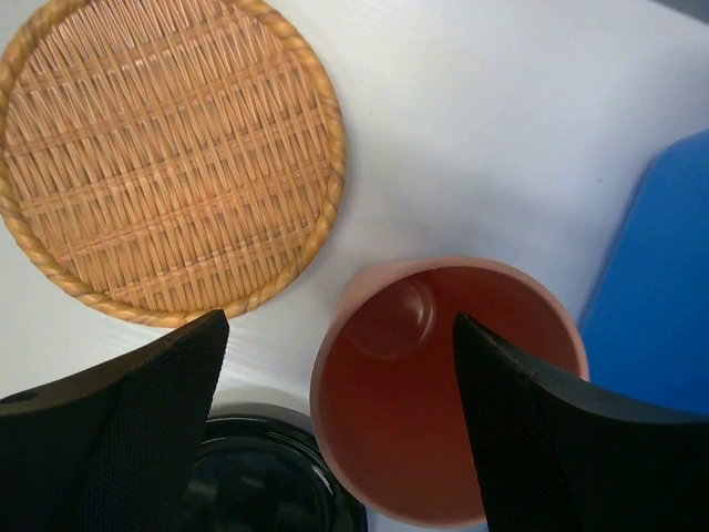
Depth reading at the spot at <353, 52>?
Around 23.8 cm

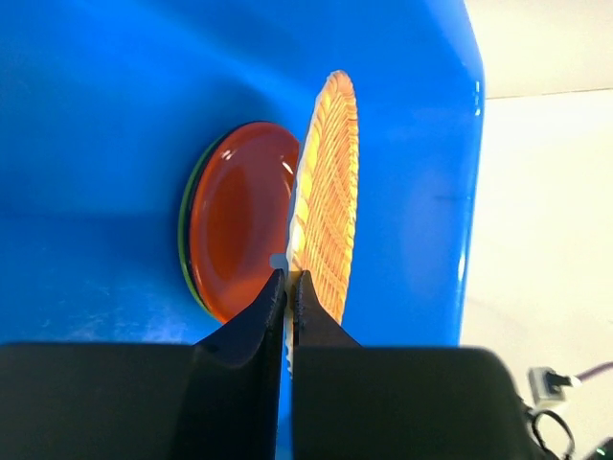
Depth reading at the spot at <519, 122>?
Around 66.0 cm

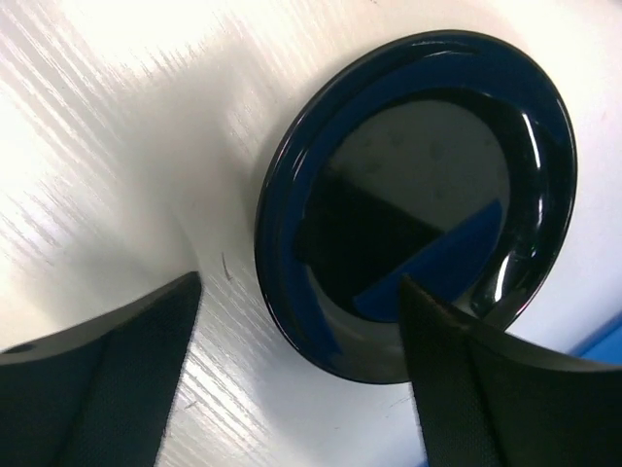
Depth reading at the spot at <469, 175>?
Around 16.6 cm

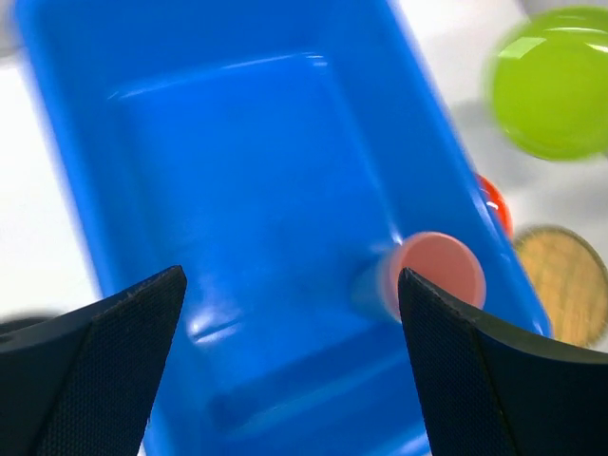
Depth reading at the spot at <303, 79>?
Around 52.8 cm

